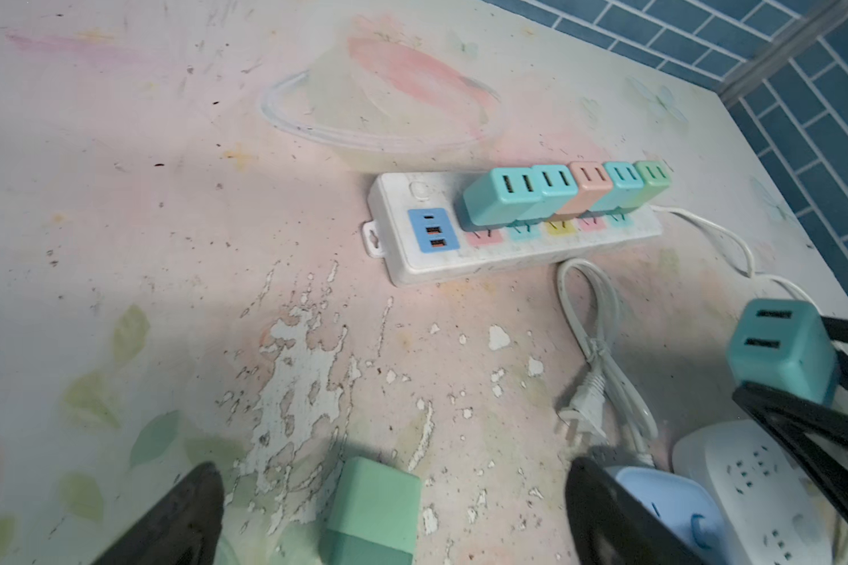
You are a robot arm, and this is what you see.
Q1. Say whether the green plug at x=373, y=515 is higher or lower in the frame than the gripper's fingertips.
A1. lower

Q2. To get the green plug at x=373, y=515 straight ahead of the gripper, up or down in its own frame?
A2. down

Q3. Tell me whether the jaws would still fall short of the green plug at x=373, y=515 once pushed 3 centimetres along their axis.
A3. yes

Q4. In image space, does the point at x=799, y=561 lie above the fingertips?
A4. no

